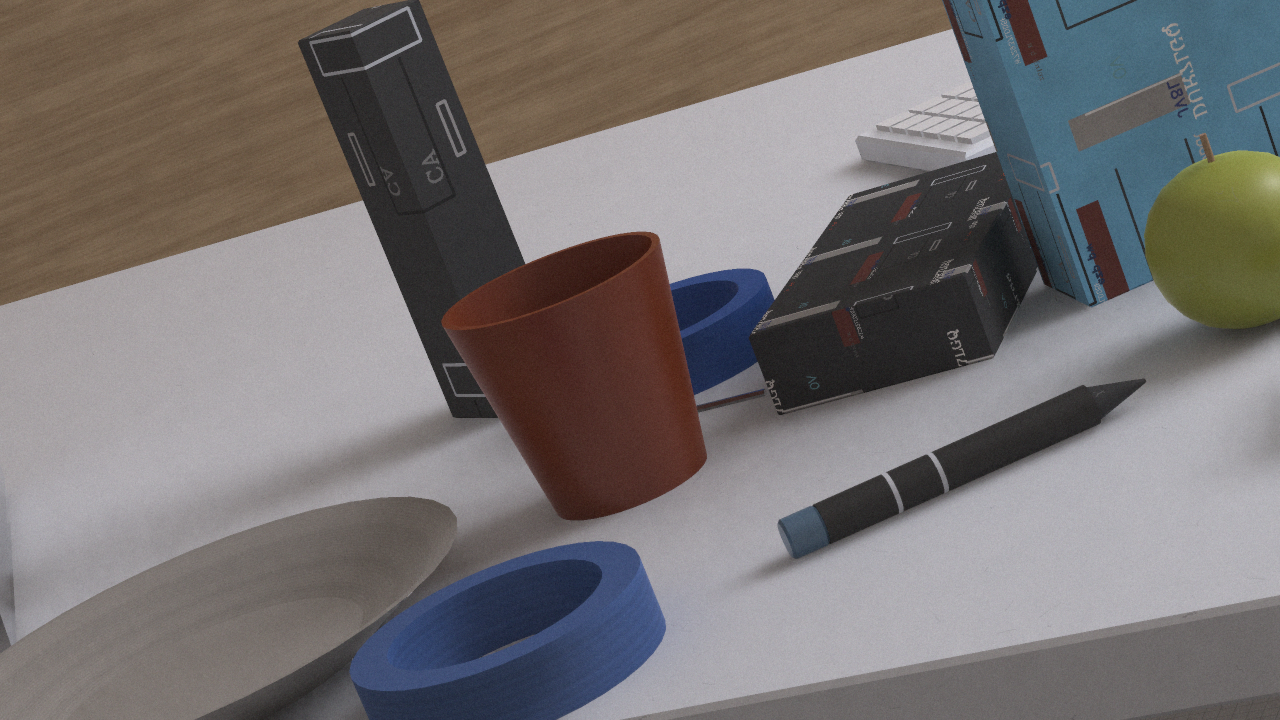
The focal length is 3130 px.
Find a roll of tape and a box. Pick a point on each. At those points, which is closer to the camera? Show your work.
Roll of tape: at (507, 617), depth ≈ 106.7 cm
Box: at (415, 173), depth ≈ 132.2 cm
Depths: 106.7 < 132.2
Closer to the camera: roll of tape
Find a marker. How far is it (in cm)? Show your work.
Location: (950, 466)
Opposite edges: (783, 541), (1145, 380)
Span in the image = √((1145 - 783)² + (541 - 380)²) = 396 px
Physical span ≈ 13.6 cm
Distance from the camera = focal length × physical span / span in the image = 3130 × 13.6 / 396 = 107.5 cm
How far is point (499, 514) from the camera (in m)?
1.219
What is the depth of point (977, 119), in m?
1.476
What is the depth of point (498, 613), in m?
1.067
